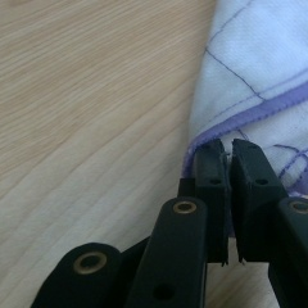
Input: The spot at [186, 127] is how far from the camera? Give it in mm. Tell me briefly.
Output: Measured from the camera, the spot at [186, 127] is 119 mm away.
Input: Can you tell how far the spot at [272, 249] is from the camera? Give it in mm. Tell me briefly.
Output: The spot at [272, 249] has a depth from the camera of 72 mm.
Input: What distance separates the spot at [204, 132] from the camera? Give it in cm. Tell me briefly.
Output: The estimated depth of the spot at [204, 132] from the camera is 10.1 cm.
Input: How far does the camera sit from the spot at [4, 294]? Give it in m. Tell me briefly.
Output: The range from the camera to the spot at [4, 294] is 0.108 m.
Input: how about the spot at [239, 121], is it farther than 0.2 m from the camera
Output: no
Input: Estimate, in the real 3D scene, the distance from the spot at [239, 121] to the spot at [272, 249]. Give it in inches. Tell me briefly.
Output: Taking depth into account, the spot at [239, 121] and the spot at [272, 249] are 1.9 in apart.
